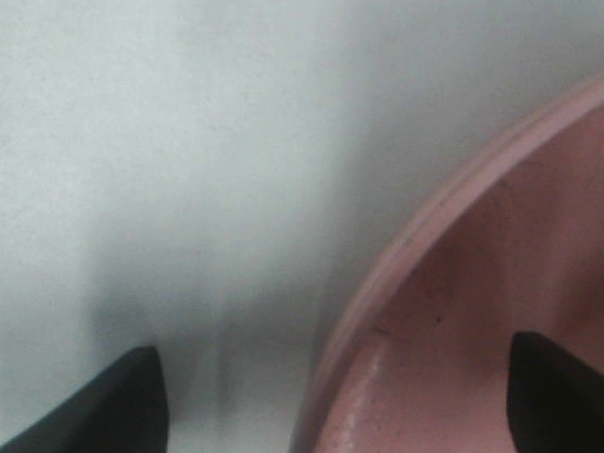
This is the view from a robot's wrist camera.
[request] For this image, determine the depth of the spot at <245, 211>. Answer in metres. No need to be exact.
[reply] About 0.11 m from the camera.
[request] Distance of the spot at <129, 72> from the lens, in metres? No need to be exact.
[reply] It's roughly 0.10 m from the lens.
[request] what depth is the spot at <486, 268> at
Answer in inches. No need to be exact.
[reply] That's 5 in.
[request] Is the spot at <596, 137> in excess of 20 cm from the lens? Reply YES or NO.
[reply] NO.
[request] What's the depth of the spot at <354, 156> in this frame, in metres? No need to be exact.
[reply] 0.11 m from the camera.
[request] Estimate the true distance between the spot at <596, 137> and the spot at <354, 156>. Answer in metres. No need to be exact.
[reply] Somewhere around 0.05 m.
